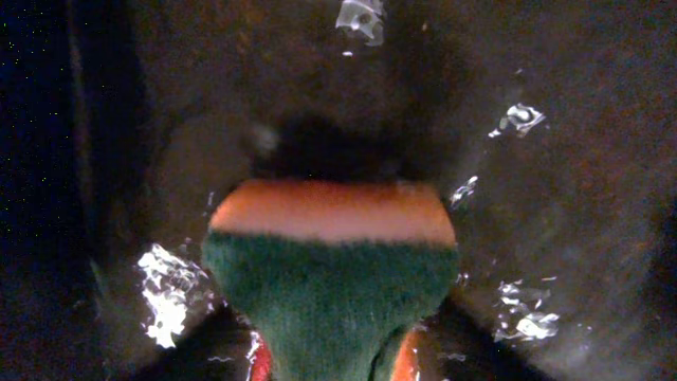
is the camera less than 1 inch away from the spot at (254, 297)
no
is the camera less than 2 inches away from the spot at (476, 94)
no
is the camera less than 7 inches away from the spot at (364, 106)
yes
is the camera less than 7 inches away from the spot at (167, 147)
yes
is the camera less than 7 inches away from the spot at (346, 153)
yes
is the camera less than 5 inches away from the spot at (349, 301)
yes
